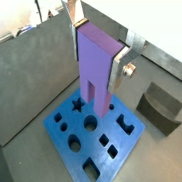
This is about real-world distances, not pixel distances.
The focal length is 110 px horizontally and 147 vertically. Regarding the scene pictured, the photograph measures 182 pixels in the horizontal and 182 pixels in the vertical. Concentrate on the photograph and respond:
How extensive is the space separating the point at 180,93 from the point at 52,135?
1.679ft

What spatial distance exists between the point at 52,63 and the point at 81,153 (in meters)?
0.28

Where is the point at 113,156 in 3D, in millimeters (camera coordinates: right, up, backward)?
(77, -150, -346)

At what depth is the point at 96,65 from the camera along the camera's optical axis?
137mm

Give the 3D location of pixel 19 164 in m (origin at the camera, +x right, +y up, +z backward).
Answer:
(-0.213, -0.168, -0.339)

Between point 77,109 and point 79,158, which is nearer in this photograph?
point 79,158

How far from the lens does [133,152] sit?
0.35 m

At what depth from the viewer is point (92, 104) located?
37.9 cm

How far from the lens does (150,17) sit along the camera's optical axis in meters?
0.06

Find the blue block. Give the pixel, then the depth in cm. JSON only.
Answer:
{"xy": [71, 135], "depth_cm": 33.5}

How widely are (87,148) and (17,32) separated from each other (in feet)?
2.20

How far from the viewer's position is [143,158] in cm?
34.4

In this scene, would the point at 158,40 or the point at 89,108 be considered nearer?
the point at 158,40

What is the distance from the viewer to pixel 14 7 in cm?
64.2

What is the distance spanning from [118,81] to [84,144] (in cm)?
22.4

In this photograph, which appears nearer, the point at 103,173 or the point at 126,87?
the point at 103,173

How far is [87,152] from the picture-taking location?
307mm

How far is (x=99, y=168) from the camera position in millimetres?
288
